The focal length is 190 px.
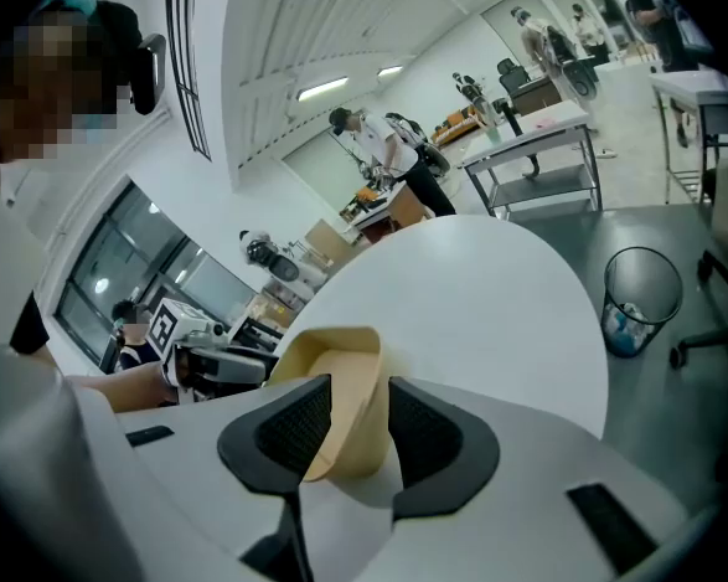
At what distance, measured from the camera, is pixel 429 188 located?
62.23 inches

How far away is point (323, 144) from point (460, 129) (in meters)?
3.754

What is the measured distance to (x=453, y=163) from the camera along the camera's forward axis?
316.3 cm

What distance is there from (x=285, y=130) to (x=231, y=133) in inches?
80.82

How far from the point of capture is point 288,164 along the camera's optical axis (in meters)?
3.421

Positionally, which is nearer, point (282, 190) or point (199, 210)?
point (199, 210)

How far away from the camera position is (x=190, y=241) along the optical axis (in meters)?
2.713

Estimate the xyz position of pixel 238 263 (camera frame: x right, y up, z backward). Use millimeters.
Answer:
(-2342, 504, -3092)

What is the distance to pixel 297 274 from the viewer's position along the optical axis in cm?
273.8

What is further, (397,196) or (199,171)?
(199,171)

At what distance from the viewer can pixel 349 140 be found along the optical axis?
4081mm

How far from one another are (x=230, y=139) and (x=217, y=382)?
2897 mm

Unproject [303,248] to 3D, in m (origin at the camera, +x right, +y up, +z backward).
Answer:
(-1.206, 0.836, -3.560)

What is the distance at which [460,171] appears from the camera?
8.814ft

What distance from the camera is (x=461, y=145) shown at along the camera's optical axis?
349.9cm

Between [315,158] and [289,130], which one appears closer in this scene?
[289,130]

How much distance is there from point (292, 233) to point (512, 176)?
3.691 meters
